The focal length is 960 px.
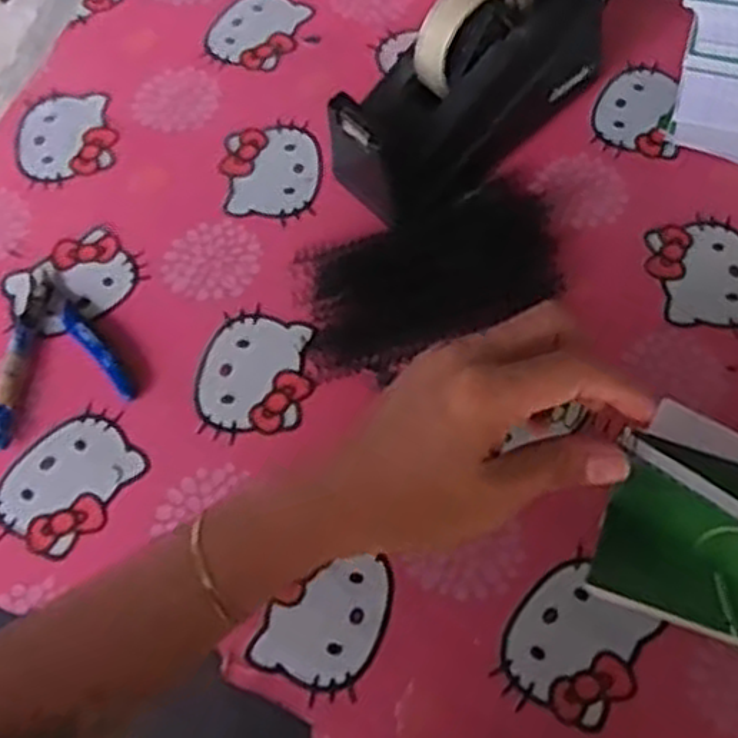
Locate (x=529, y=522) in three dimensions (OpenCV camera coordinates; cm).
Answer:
(9.6, 8.8, 57.1)

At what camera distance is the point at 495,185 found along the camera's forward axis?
26.38 inches

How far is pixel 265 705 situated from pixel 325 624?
51 mm

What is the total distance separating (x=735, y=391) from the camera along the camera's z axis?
1.904ft

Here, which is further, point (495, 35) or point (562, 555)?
point (495, 35)

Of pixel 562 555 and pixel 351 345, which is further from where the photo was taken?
pixel 351 345

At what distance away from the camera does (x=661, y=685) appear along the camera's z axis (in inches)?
20.89

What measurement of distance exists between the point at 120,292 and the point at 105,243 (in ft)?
0.142

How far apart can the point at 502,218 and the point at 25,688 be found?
401 mm

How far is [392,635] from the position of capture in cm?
56.8

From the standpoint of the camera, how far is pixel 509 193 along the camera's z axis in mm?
666

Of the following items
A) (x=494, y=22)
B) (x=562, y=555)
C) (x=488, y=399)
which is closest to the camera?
(x=488, y=399)

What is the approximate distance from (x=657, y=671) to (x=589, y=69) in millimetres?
405

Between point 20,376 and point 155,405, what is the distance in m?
0.090

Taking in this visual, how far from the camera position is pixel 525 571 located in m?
0.565

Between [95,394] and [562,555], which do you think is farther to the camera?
[95,394]

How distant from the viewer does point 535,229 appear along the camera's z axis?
653 mm

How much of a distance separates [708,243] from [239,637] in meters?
0.385

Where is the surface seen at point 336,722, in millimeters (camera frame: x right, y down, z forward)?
(-13, 186, 554)

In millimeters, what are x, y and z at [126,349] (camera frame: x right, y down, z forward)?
(-157, -16, 677)

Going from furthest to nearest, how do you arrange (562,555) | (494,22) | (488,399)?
1. (494,22)
2. (562,555)
3. (488,399)

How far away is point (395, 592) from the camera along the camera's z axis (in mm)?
578

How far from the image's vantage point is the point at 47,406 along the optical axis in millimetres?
662
